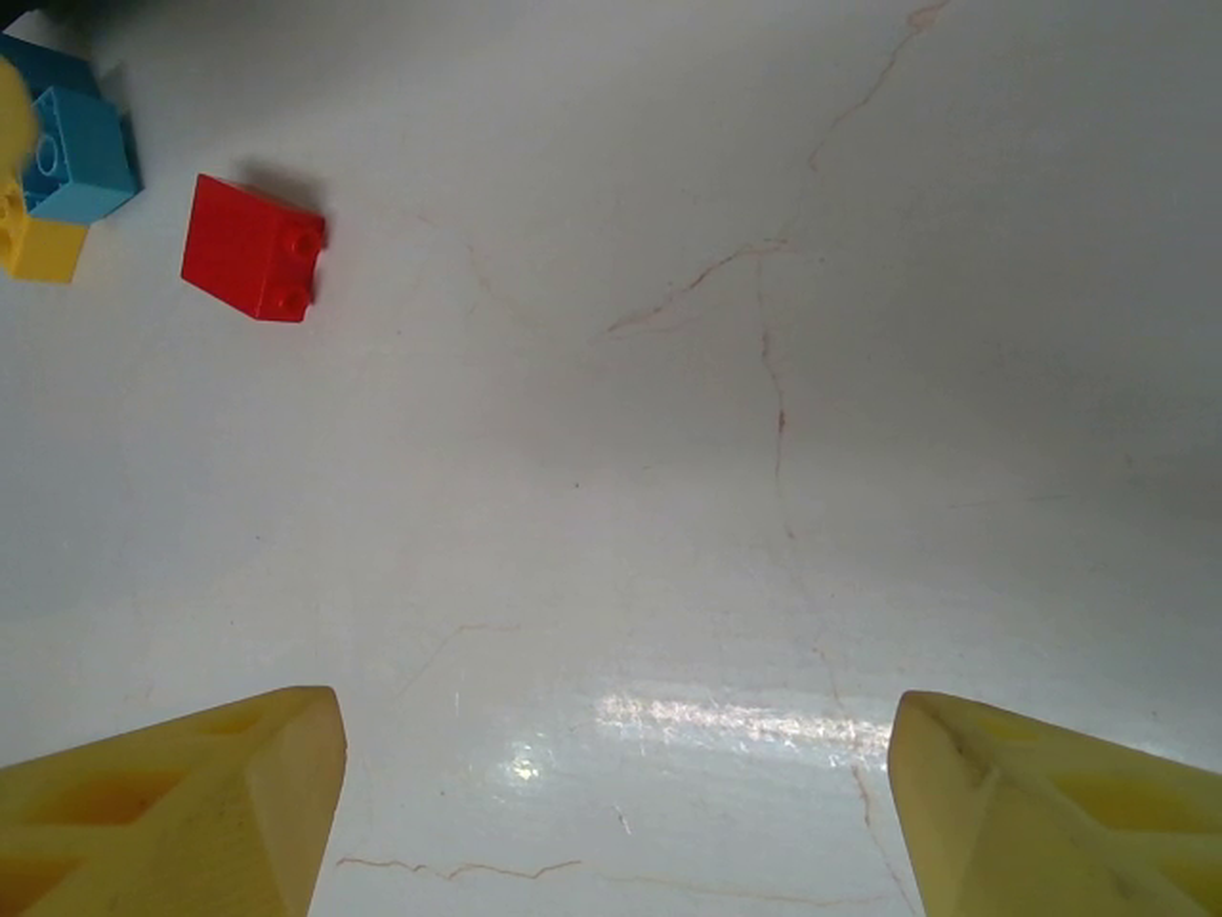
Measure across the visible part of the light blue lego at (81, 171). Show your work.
Real span ≈ 4.1 cm
Edges: (73, 221), (93, 99)
Span in pixels = √((93 − 73)² + (221 − 99)²) = 124 px
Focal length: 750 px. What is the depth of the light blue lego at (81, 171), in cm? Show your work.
Distance from the camera = focal length × real span / span in pixels = 750 × 4.1 / 124 = 24.8 cm
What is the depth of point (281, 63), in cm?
21.4
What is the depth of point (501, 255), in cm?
18.2
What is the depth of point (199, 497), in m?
0.25
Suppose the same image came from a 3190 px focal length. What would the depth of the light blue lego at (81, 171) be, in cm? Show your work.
Distance from the camera = focal length × real span / span in pixels = 3190 × 4.1 / 124 = 105.5 cm
